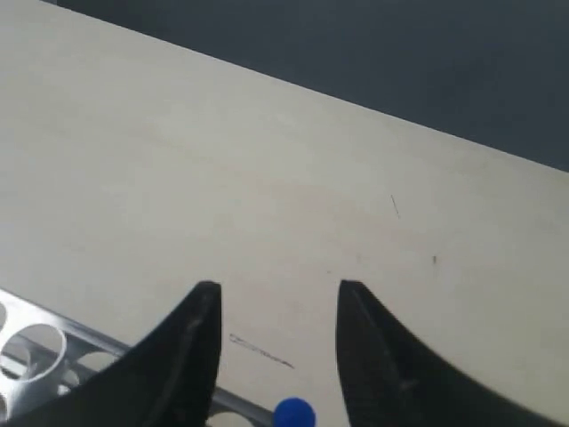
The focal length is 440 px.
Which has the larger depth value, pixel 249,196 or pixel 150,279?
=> pixel 249,196
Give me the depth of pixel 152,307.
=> 27.2cm
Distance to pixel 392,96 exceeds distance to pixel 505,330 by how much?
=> 36.1cm
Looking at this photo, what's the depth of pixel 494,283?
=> 31.8cm
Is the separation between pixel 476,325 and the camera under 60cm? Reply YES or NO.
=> YES
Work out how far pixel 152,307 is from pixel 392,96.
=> 49.9cm
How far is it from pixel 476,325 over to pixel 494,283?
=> 4.3cm
